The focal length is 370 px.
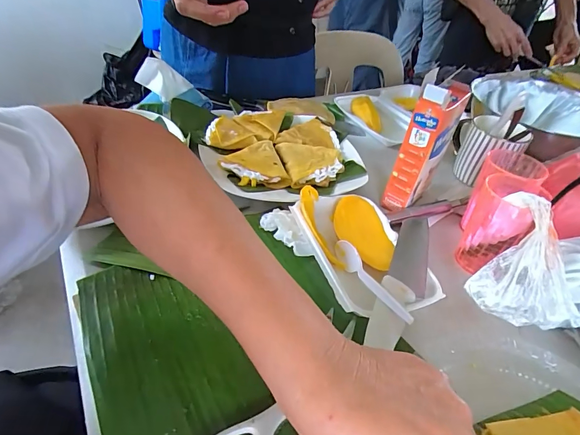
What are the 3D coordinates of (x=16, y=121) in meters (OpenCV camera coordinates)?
(-0.159, -0.056, 0.214)

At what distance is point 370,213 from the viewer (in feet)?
1.481

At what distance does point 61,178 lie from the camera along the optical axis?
0.735 ft

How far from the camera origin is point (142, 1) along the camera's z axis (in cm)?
156.0

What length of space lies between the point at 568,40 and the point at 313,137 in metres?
0.991

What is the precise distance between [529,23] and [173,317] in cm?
140.8

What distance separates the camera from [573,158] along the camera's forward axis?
421mm

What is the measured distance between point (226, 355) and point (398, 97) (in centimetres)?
67.2

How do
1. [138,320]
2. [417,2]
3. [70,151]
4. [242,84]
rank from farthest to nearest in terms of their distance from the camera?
[417,2], [242,84], [138,320], [70,151]

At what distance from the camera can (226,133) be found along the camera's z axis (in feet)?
1.817

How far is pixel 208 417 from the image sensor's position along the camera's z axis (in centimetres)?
26.5

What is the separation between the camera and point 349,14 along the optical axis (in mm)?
1583

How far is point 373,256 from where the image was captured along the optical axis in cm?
39.9

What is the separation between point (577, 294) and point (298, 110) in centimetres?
47.3

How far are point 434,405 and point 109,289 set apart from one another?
28.3 cm

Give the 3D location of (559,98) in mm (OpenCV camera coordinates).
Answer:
(523, -231, 712)

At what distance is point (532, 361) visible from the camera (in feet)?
1.076

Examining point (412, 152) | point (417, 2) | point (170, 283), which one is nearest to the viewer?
point (170, 283)

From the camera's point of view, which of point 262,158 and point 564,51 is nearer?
point 262,158

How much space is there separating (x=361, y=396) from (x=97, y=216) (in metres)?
0.222

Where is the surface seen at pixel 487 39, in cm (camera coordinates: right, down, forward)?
(59.3, -53.5, 110.3)

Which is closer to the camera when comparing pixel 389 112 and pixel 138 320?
pixel 138 320
